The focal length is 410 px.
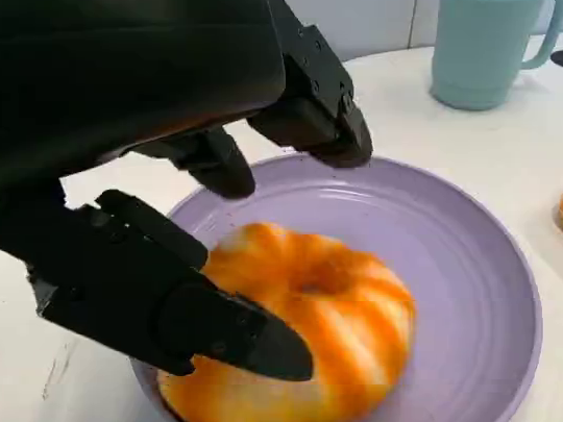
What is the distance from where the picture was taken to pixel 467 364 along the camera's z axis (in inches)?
6.98

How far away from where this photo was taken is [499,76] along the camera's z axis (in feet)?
1.002

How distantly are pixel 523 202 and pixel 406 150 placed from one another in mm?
86

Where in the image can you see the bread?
(317,311)

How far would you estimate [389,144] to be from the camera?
30.8 cm

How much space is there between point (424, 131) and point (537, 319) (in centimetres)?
18.2

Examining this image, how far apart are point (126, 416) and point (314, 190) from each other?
16.0 centimetres

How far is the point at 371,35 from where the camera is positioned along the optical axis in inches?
16.20

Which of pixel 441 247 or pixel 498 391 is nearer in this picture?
pixel 498 391

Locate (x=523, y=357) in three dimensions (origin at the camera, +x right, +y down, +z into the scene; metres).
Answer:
(0.099, 0.060, 0.164)

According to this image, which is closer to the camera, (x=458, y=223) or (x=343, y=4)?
(x=458, y=223)

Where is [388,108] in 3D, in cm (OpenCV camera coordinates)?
(9.1, -8.7, 34.5)

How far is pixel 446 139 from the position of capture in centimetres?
30.9

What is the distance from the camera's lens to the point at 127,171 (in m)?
0.315

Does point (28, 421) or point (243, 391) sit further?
point (28, 421)

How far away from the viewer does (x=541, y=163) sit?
0.281 m

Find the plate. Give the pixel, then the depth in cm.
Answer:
(473, 265), 20.8 cm

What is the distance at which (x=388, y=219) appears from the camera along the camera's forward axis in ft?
0.797

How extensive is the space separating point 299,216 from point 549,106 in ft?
0.803
